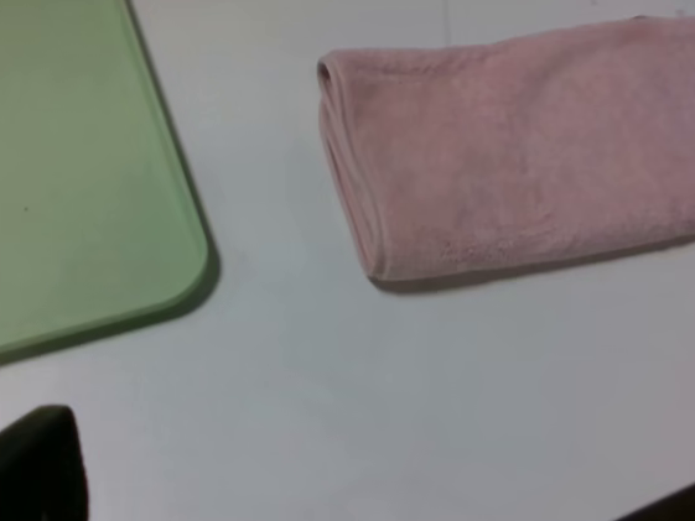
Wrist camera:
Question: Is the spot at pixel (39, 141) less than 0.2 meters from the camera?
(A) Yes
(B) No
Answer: (B)

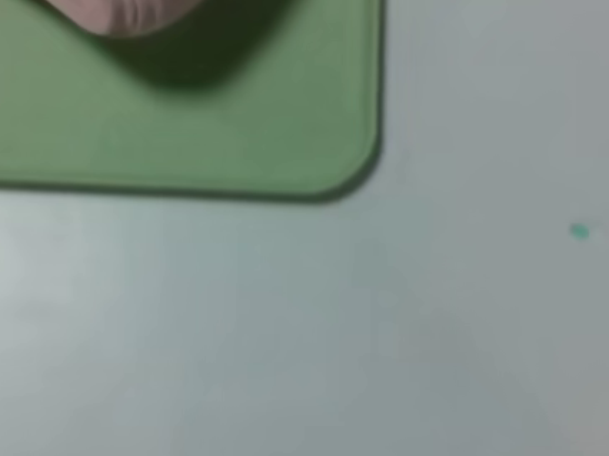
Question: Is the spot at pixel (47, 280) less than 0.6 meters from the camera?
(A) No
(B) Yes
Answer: (B)

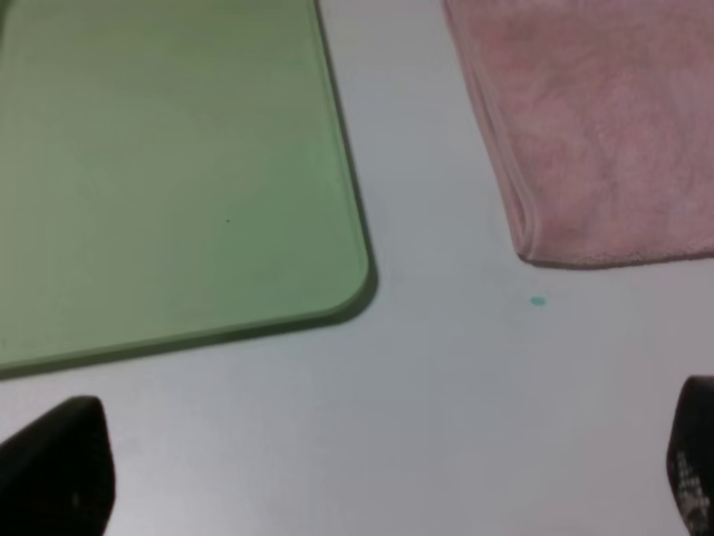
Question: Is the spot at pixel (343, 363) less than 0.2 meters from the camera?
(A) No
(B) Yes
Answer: (A)

